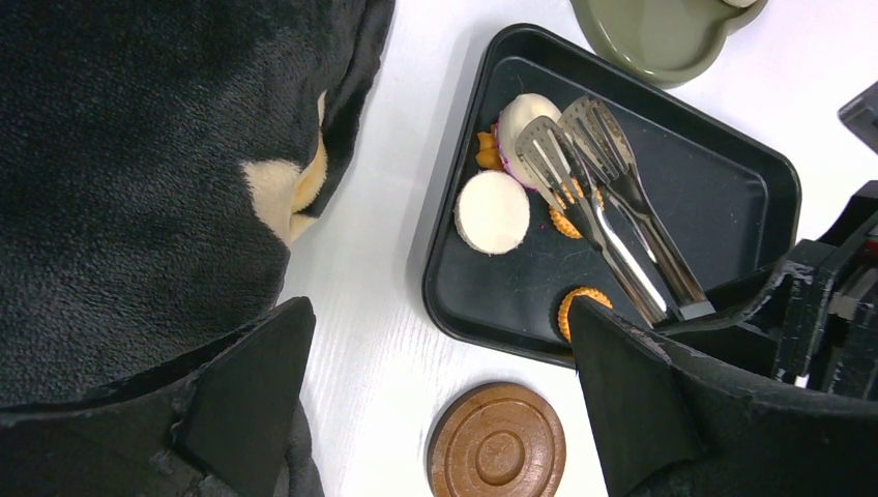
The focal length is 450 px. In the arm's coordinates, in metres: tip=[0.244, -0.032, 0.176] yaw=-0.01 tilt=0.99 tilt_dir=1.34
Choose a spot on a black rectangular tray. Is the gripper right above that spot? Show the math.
Black rectangular tray: pixel (721, 183)
Where the gripper would land: (363, 294)
Gap right in the picture ~ 0.337 m
Gap up in the picture ~ 0.100 m
Picture right, in the arm's axes = (cos(yaw), sin(yaw)) = (cos(-0.01), sin(-0.01)) = (1.000, -0.010)
Picture up, in the arm's axes = (-sin(yaw), cos(yaw)) = (0.010, 1.000)
Move = gap right * picture right + gap up * picture up = 0.337 * (1.000, -0.010) + 0.100 * (0.010, 1.000) = (0.338, 0.097) m
Goal = tip + move = (0.244, -0.032) + (0.338, 0.097) = (0.582, 0.065) m
Length of the move = sqrt(0.338**2 + 0.097**2) = 0.352 m
Lined up (within 0.02 m)? 0.352 >= 0.02, so no
